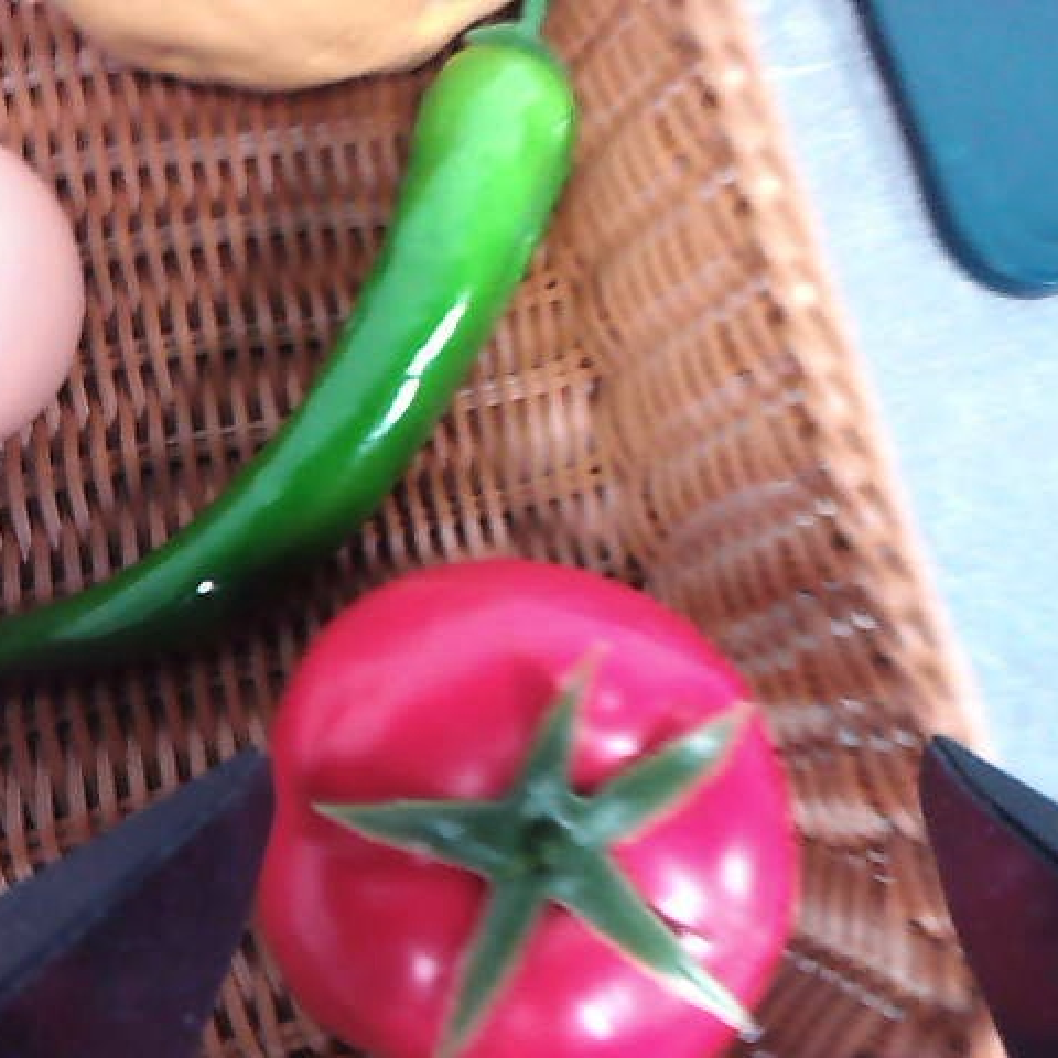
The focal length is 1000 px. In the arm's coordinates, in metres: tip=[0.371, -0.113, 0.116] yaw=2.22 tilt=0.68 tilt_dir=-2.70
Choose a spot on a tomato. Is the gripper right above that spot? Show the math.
Tomato: at (534, 810)
Spot straight below the gripper: (596, 775)
Error right in the picture ≈ -0.008 m
Error up in the picture ≈ -0.004 m
Picture right, in the arm's axes = (cos(yaw), sin(yaw)) = (cos(2.22), sin(2.22)) = (-0.605, 0.797)
Picture up, in the arm's axes = (-sin(yaw), cos(yaw)) = (-0.797, -0.605)
Move = error right · picture right + error up · picture up = -0.008 · (-0.605, 0.797) + (-0.004) · (-0.797, -0.605) = (0.008, -0.004) m
Target = tip + move = (0.371, -0.113) + (0.008, -0.004) = (0.379, -0.117) m
Distance to move = √(0.008² + (-0.004)²) = 0.009 m
Lined up (within 0.02 m)? 0.009 < 0.02, so yes
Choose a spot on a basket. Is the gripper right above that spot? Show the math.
Basket: at (761, 422)
Spot straight below the gripper: (596, 775)
Error right in the picture ≈ 0.035 m
Error up in the picture ≈ 0.064 m
Picture right, in the arm's axes = (cos(yaw), sin(yaw)) = (cos(2.22), sin(2.22)) = (-0.605, 0.797)
Picture up, in the arm's axes = (-sin(yaw), cos(yaw)) = (-0.797, -0.605)
Move = error right · picture right + error up · picture up = 0.035 · (-0.605, 0.797) + 0.064 · (-0.797, -0.605) = (-0.072, -0.011) m
Target = tip + move = (0.371, -0.113) + (-0.072, -0.011) = (0.299, -0.124) m
Distance to move = √((-0.072)² + (-0.011)²) = 0.073 m
Lined up (within 0.02 m)? 0.073 ≥ 0.02, so no
